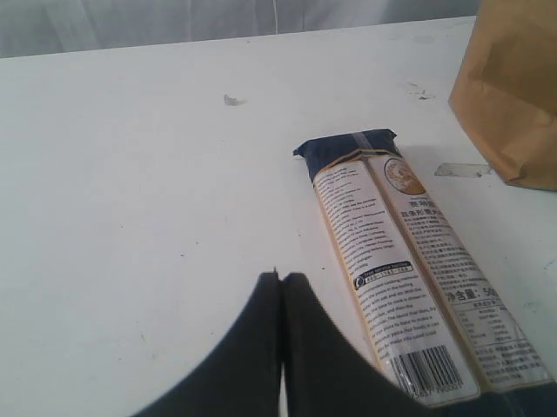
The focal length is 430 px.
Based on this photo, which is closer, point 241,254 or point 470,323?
point 470,323

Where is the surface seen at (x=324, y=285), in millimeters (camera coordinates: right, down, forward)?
(33, 67, 298)

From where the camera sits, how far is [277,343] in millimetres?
84

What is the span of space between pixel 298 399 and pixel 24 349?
27.0 centimetres

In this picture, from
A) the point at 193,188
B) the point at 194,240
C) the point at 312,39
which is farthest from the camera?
the point at 312,39

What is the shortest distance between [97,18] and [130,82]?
8.80 inches

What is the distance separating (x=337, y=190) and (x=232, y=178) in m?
0.108

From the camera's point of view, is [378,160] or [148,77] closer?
[378,160]

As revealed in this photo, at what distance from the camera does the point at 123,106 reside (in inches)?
20.30

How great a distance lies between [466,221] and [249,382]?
0.314 metres

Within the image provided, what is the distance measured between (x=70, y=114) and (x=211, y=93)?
16.4cm

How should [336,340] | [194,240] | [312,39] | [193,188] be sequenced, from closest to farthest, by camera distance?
[336,340] → [194,240] → [193,188] → [312,39]

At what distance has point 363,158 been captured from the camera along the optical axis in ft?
1.168

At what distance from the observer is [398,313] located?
25.0 cm

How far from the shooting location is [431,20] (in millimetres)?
706

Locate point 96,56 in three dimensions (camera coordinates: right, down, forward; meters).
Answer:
(-0.268, -0.198, 0.640)

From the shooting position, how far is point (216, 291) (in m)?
0.298

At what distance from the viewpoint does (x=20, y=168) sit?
1.382 ft

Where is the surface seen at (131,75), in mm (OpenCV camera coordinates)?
(-197, -155, 584)

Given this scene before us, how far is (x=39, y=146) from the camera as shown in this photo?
1.486 feet

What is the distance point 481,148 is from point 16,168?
1.470 ft

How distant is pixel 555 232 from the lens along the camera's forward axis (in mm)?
330

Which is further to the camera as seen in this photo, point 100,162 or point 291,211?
point 100,162
